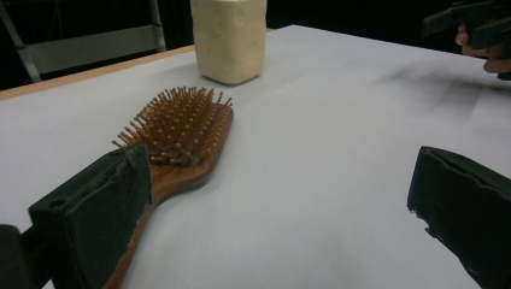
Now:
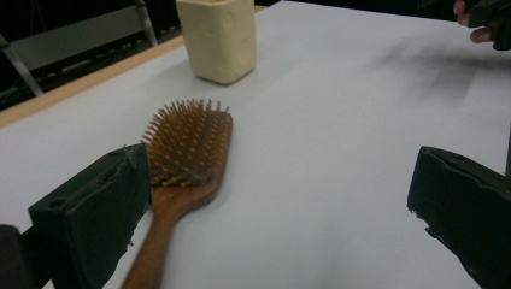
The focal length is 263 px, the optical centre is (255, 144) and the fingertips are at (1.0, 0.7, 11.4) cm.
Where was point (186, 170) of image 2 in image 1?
[177, 146]
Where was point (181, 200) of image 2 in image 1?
[168, 179]
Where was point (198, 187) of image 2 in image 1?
[188, 167]
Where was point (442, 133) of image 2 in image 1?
[449, 142]
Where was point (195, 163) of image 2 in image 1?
[189, 140]
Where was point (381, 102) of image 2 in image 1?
[387, 112]
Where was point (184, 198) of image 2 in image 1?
[172, 177]
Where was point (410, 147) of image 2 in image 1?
[415, 152]
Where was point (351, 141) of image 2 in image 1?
[354, 143]
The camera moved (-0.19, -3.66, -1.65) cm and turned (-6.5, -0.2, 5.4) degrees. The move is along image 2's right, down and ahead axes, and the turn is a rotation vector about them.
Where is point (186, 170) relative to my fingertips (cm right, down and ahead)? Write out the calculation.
Match in image 1: (177, 146)
Lens distortion: small
With the camera's turn undone = (177, 146) rotated by (6.5, 0.2, -5.4) degrees = (177, 123)
Shift in y = 123 - 170 = -47 px
Pixels from centre = 123 - 144 = -21 px
Depth = (focal length * move down - pixels from centre * move ahead) / shift = (263 * (-3.66) - (-21) * (-1.65)) / (-47) = (-962.58 - 34.65) / (-47) = -997.23 / (-47) = 21.2 cm
Right of the camera = (x - centre x) * depth / focal length = (186 - 255) * 21.2 / 263 = -5.6 cm
Down from the camera = (y - centre y) * depth / focal length = (170 - 144) * 21.2 / 263 = 2.1 cm
Offset = (right, down, depth) - fingertips = (-5.6, 2.1, 21.2) - (1.0, 0.7, 11.4) = (-6.6, 1.4, 9.8) cm
Would closing now pinch that exact spot? no
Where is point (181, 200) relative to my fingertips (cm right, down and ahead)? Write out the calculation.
Match in image 1: (168, 179)
Lens distortion: small
With the camera's turn undone = (168, 179) rotated by (6.5, 0.2, -5.4) degrees = (172, 157)
Shift in y = 157 - 200 = -43 px
Pixels from centre = 157 - 144 = 13 px
Depth = (focal length * move down - pixels from centre * move ahead) / shift = (263 * (-3.66) - 13 * (-1.65)) / (-43) = (-962.58 - (-21.45)) / (-43) = -941.13 / (-43) = 21.9 cm
Right of the camera = (x - centre x) * depth / focal length = (181 - 255) * 21.9 / 263 = -6.2 cm
Down from the camera = (y - centre y) * depth / focal length = (200 - 144) * 21.9 / 263 = 4.7 cm
Offset = (right, down, depth) - fingertips = (-6.2, 4.7, 21.9) - (1.0, 0.7, 11.4) = (-7.2, 4.0, 10.5) cm
Would closing now pinch that exact spot? no
